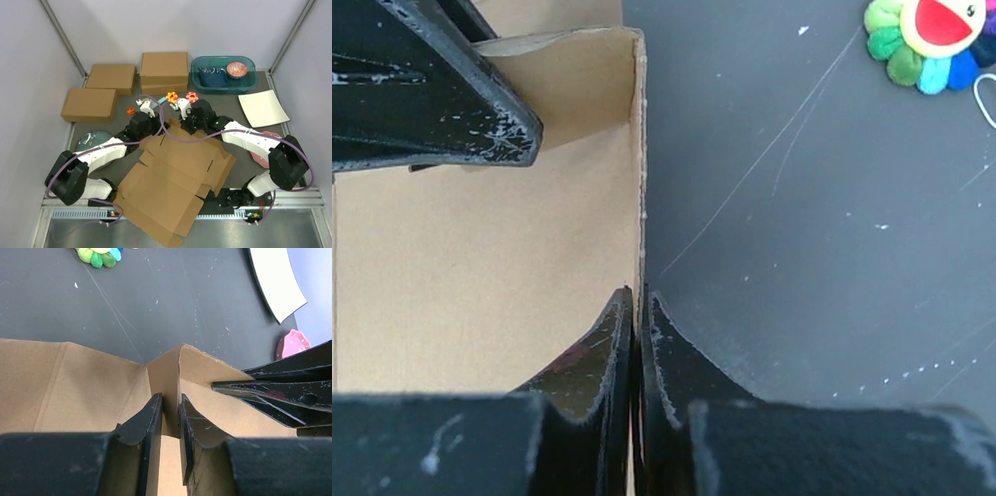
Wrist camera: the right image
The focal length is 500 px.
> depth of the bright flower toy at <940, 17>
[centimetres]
about 24.8 cm
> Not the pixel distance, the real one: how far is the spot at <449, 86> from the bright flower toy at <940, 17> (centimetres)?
about 24.5 cm
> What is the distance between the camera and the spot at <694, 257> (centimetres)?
about 26.2 cm
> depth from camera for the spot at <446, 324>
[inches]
about 8.8 in
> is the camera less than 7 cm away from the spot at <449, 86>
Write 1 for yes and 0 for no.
0
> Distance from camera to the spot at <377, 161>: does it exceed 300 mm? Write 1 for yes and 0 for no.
0
